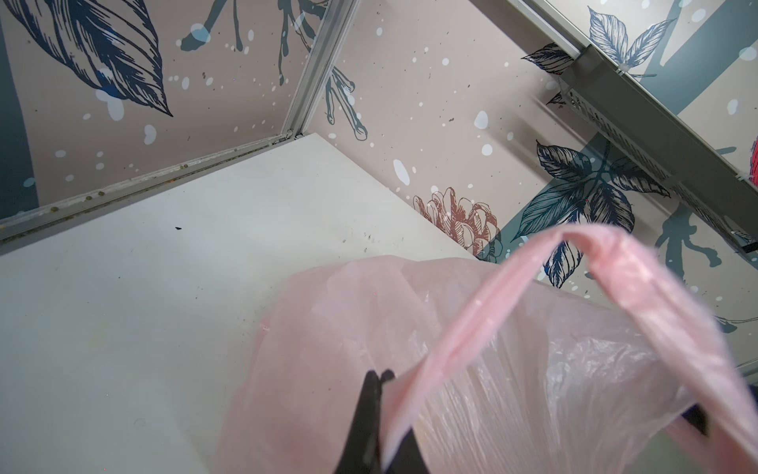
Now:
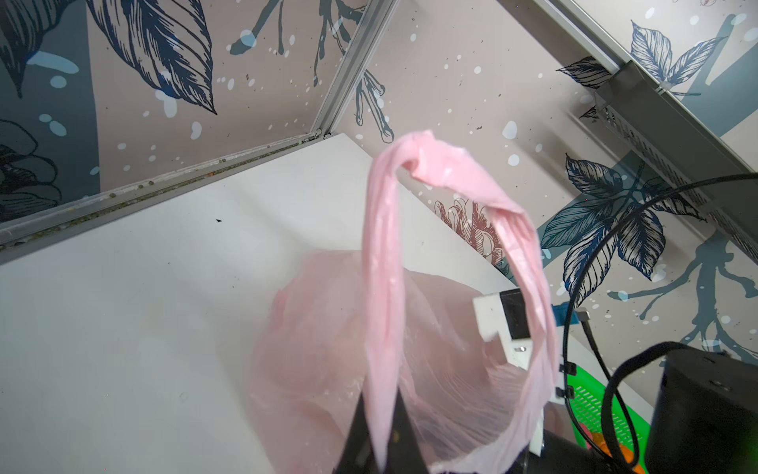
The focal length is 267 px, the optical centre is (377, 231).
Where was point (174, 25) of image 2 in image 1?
[110, 17]
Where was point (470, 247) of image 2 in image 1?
[451, 240]
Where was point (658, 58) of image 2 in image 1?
[615, 42]
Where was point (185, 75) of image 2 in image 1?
[130, 73]
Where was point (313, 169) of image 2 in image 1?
[284, 170]
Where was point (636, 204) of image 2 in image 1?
[605, 185]
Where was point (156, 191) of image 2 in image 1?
[108, 202]
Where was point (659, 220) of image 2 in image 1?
[627, 199]
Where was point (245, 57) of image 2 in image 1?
[199, 53]
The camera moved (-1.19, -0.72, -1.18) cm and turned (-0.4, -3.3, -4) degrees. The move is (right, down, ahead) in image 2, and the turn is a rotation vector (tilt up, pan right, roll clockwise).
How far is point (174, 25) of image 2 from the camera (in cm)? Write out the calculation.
Match in image 1: (110, 17)
Lens distortion: small, but non-square pixels can throw off triangulation
Depth ≈ 26.0 cm
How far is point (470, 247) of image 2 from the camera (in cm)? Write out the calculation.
Match in image 1: (451, 240)
Lens distortion: small
Corrected for the turn = (451, 240) rotated by (0.4, 3.3, 4) degrees = (467, 244)
Disparity in x = 467 - 470 = -3 px, too small to triangulate
Depth ≈ 67.1 cm
